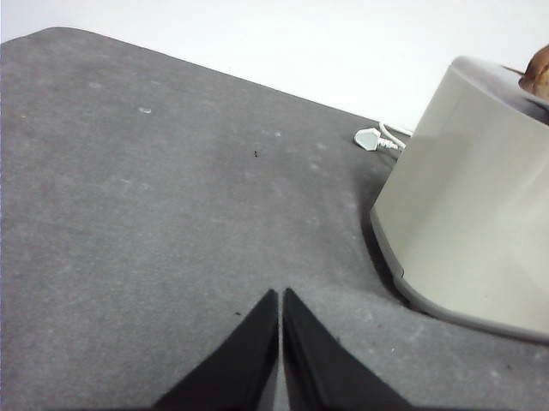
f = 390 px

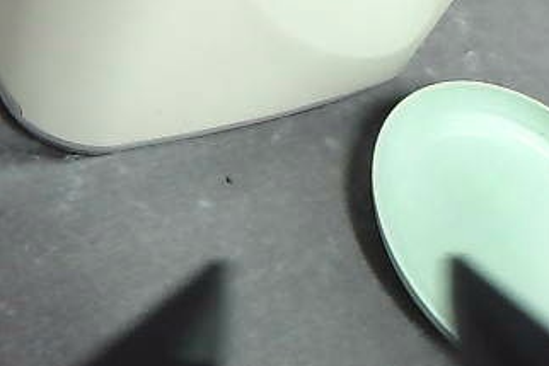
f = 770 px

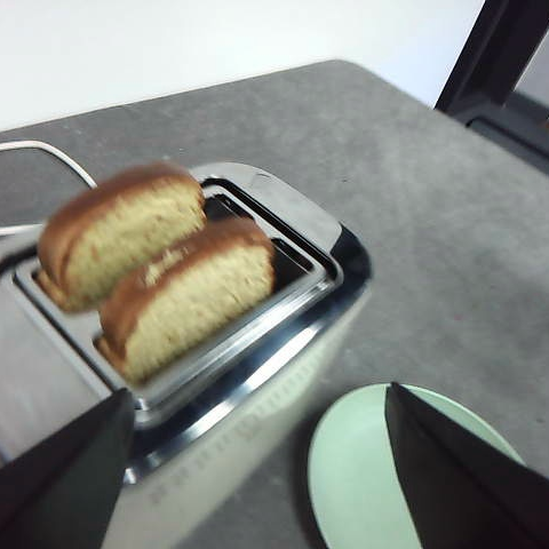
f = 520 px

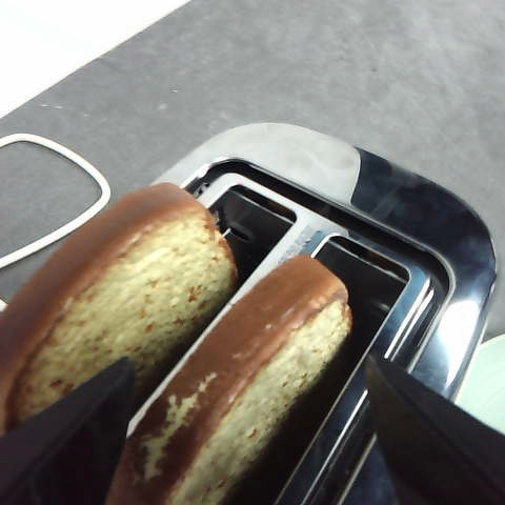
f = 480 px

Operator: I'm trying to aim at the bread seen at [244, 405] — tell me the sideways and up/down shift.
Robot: left: 0.003 m, down: 0.011 m
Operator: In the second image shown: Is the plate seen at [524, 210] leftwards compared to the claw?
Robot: no
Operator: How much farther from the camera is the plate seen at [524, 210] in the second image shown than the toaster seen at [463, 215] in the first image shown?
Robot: 0.207 m
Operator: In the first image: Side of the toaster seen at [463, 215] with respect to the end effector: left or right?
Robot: right
